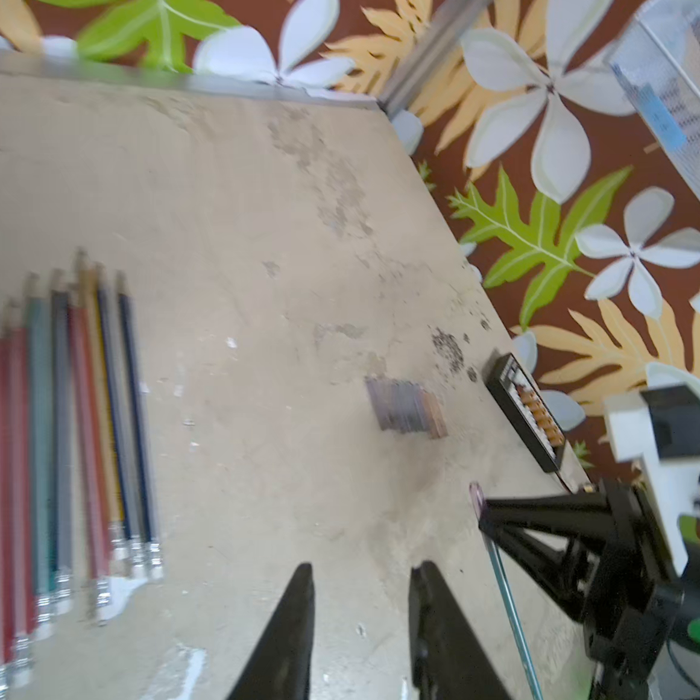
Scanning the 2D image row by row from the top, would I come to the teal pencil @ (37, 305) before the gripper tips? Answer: yes
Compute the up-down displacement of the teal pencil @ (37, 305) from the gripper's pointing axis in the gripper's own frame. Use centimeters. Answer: 0.5cm up
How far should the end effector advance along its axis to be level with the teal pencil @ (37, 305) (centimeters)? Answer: 16.8cm
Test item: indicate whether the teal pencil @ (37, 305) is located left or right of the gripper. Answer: left
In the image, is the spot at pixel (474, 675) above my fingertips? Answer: no
